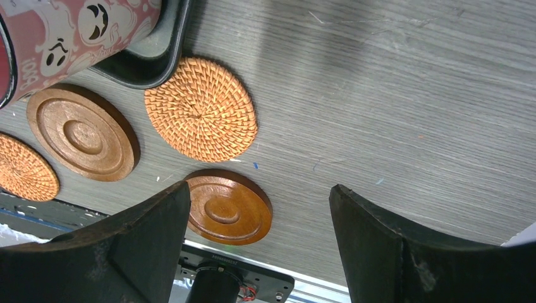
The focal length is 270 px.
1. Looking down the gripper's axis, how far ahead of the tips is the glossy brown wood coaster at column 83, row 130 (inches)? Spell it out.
Four inches
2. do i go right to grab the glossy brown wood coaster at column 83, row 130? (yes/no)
No
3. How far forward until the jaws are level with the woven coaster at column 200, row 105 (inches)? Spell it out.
Four inches
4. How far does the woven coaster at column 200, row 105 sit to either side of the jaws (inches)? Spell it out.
Left: two inches
